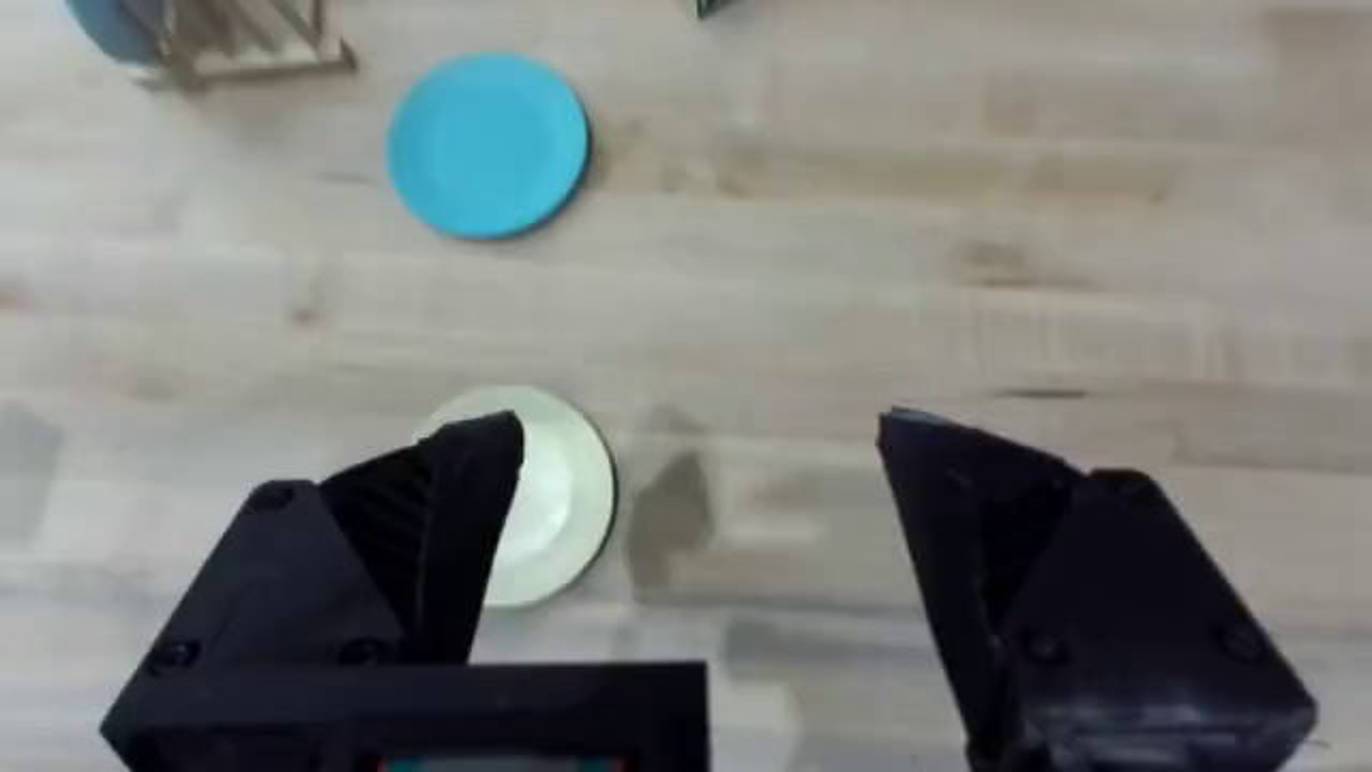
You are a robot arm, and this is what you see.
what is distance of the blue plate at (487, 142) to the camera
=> 44.8 cm.
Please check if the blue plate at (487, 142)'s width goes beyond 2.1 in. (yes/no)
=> Yes.
